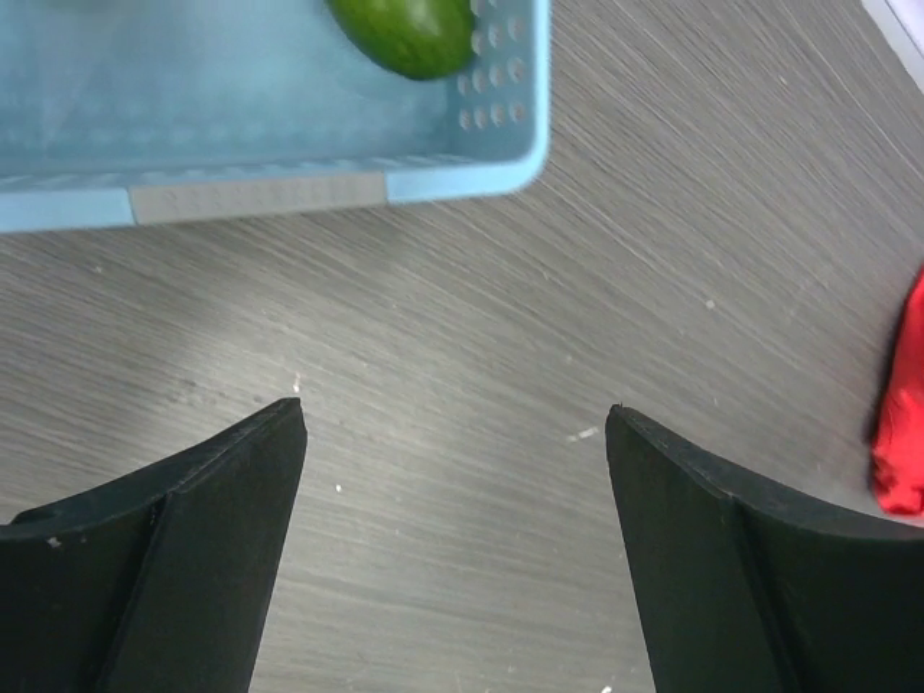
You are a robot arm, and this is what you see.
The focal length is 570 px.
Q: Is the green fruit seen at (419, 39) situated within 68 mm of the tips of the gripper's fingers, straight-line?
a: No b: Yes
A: a
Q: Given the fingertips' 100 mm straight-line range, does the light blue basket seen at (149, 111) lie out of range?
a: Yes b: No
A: a
